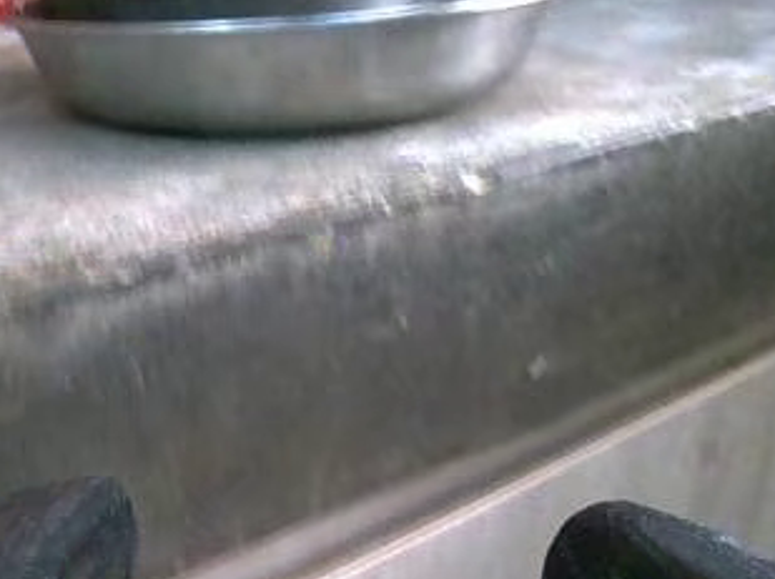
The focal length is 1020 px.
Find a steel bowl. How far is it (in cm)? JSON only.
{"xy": [284, 73], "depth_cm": 24.2}
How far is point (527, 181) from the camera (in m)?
0.239
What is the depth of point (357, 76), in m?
0.246
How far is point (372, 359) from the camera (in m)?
0.233
